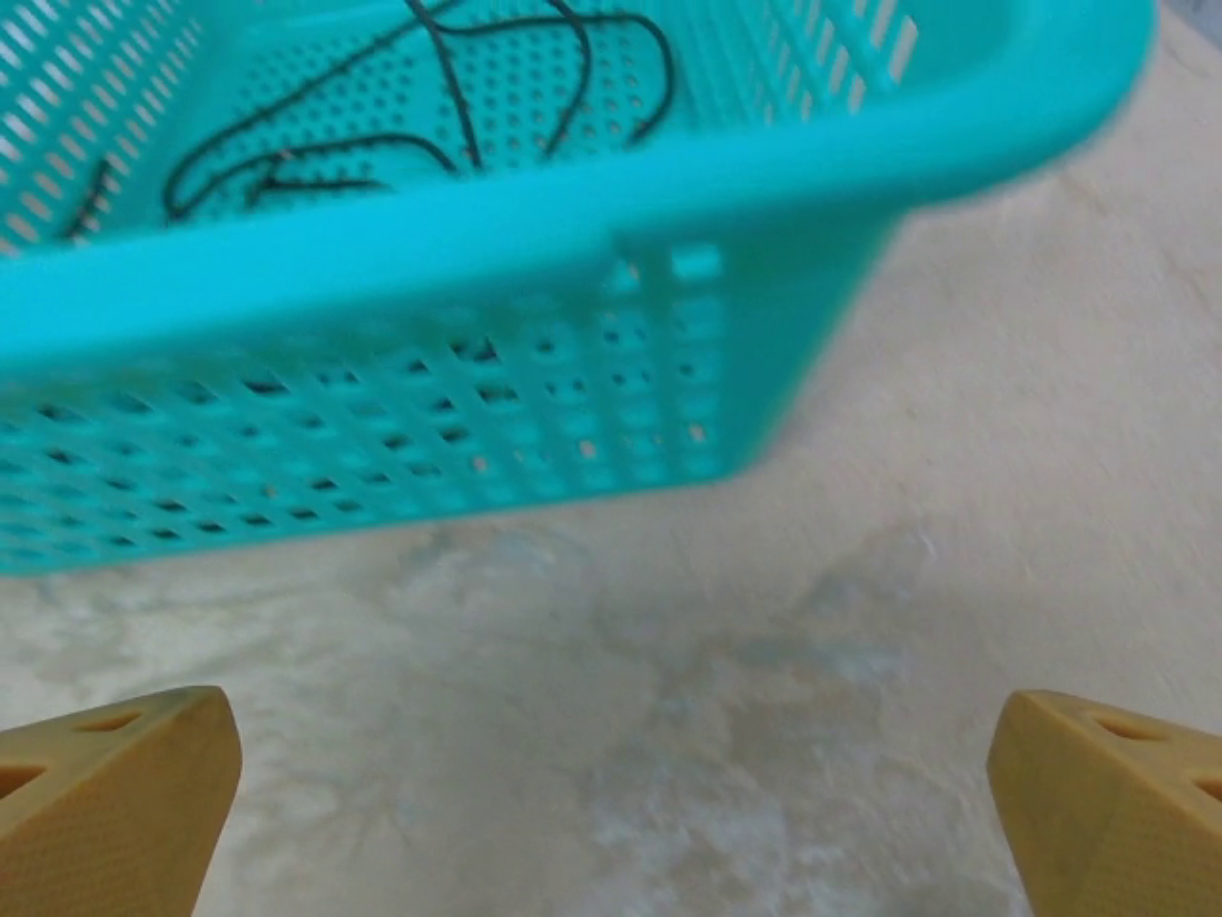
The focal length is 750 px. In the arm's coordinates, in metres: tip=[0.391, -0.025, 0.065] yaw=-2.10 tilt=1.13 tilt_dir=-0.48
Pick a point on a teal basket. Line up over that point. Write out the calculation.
Teal basket: at (596, 323)
Spot straight below the gripper: (646, 821)
Error right in the picture ~ 0.001 m
Error up in the picture ~ 0.046 m
Picture right, in the arm's axes = (cos(yaw), sin(yaw)) = (cos(-2.10), sin(-2.10)) = (-0.505, -0.863)
Picture up, in the arm's axes = (-sin(yaw), cos(yaw)) = (0.863, -0.505)
Move = error right * picture right + error up * picture up = 0.001 * (-0.505, -0.863) + 0.046 * (0.863, -0.505) = (0.039, -0.024) m
Target = tip + move = (0.391, -0.025) + (0.039, -0.024) = (0.430, -0.049) m
Length of the move = sqrt(0.039**2 + (-0.024)**2) = 0.046 m
Lined up already (within 0.02 m)? 0.046 >= 0.02, so no
